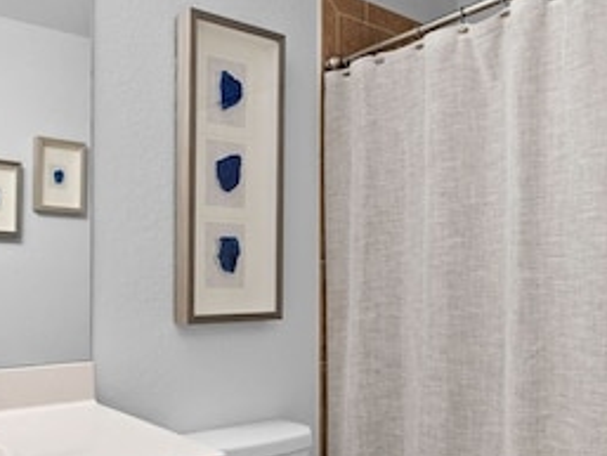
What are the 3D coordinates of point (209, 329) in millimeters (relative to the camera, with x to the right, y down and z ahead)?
(-281, 297, 1800)

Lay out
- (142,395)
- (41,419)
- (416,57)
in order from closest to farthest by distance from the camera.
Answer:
1. (41,419)
2. (142,395)
3. (416,57)

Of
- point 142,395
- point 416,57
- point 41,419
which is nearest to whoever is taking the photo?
point 41,419

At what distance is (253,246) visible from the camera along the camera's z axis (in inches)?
74.7

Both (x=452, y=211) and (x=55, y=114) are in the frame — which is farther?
(x=452, y=211)

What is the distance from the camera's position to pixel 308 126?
2.13 metres

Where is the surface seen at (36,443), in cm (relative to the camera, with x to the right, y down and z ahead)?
(-52, 42, 114)

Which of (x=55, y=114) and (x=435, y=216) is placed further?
(x=435, y=216)

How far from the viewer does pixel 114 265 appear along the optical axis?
5.20ft

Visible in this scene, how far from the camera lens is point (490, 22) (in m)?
1.79

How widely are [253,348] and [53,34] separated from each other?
104cm

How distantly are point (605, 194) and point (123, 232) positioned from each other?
3.72 feet

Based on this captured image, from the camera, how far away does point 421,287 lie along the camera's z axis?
6.18 feet

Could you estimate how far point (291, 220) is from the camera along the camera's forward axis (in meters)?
2.06

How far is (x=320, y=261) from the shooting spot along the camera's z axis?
84.4 inches

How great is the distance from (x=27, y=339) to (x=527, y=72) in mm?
1381

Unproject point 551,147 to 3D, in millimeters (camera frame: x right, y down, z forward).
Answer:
(571, -184, 1660)

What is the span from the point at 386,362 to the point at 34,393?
1.04 meters

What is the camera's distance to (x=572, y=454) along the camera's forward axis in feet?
5.12

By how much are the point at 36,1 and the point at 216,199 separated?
0.69m

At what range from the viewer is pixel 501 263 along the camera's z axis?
68.3 inches

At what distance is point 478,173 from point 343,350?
679 millimetres

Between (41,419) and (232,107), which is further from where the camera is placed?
(232,107)
